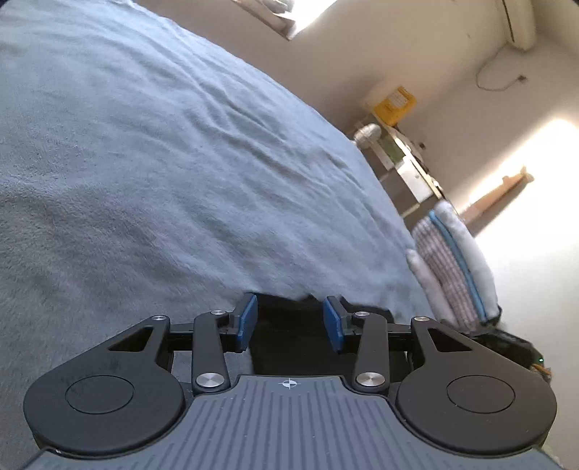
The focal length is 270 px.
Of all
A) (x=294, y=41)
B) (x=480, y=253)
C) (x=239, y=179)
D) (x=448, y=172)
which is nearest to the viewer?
(x=239, y=179)

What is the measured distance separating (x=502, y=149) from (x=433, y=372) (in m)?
2.010

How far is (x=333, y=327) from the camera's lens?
0.370 ft

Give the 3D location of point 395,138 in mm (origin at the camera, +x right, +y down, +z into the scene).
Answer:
(602, -582, 1399)

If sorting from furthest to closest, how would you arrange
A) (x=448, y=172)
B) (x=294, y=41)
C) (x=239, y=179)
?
(x=448, y=172) > (x=294, y=41) > (x=239, y=179)

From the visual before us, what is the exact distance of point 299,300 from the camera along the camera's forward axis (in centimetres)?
22.5

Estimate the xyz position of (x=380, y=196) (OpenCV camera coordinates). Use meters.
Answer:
(0.268, -0.130, 0.776)

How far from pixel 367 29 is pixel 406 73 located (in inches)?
17.93

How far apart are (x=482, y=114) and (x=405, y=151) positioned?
872 mm

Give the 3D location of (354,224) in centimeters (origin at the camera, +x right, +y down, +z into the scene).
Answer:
(10.8, -2.6, 45.6)

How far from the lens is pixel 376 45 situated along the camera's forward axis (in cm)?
127.4

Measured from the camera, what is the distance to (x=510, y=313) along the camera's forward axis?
1.208 m

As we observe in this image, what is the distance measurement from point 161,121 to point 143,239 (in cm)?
15.3

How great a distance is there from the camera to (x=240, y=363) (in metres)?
0.161

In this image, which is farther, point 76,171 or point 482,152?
point 482,152

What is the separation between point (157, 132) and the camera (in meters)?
0.226

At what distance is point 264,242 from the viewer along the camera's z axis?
25.2 centimetres

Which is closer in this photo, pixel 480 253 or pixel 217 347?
pixel 217 347

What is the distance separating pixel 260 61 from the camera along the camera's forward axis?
4.056ft

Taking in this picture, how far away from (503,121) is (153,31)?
207.3 cm

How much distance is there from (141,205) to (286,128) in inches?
15.79

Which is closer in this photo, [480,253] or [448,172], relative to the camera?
[480,253]

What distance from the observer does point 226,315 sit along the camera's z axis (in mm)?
107
